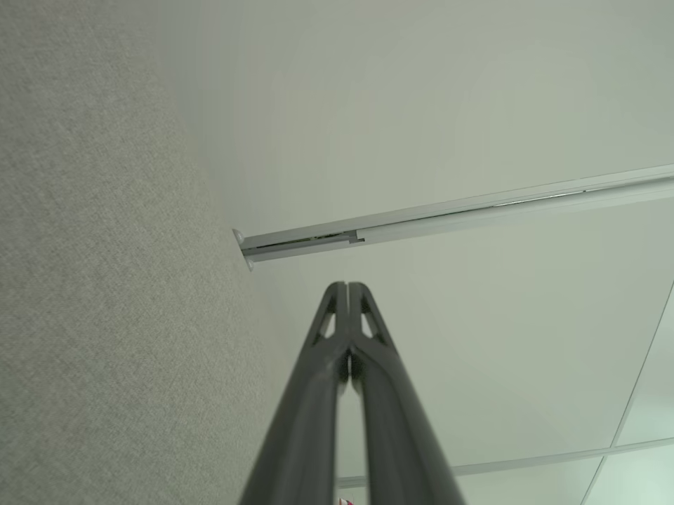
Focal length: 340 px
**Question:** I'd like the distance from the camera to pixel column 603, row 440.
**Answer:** 1092 millimetres

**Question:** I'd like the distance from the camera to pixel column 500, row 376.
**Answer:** 958 millimetres

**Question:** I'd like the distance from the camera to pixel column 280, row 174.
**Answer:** 699 millimetres

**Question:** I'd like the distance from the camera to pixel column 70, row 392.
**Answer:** 160 millimetres

